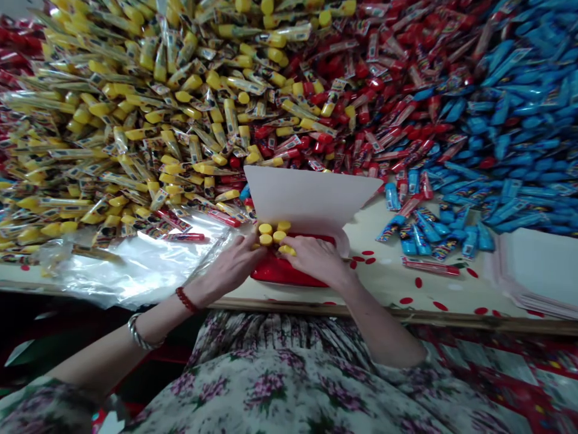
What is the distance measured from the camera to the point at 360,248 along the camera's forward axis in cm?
49.1

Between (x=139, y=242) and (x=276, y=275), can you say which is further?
(x=139, y=242)

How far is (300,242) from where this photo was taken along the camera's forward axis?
0.305m

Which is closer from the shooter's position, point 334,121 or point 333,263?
point 333,263

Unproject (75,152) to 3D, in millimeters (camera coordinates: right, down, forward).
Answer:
(-523, -210, 423)

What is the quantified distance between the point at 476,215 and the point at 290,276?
544mm

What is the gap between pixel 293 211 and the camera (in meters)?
0.328

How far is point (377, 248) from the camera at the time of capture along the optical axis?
1.607 ft

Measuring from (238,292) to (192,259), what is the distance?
15.1cm

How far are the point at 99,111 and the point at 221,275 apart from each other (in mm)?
585

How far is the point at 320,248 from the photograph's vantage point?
30.0 cm

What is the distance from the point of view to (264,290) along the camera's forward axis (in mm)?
415

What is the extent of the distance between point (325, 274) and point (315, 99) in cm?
55.8

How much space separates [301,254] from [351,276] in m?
0.081

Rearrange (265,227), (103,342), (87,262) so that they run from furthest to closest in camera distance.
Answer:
(87,262)
(265,227)
(103,342)

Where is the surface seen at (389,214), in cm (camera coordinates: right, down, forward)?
(27.7, -0.7, 54.7)

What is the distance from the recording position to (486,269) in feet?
1.558

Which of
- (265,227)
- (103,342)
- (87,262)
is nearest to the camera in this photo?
(103,342)

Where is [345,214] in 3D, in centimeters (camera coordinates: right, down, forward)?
(9.3, -0.5, 32.0)

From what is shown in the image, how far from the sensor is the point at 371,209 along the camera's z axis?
0.551m

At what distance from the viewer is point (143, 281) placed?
40.6cm

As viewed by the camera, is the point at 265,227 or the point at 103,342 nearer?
the point at 103,342

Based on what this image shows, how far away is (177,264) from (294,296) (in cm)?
28.8
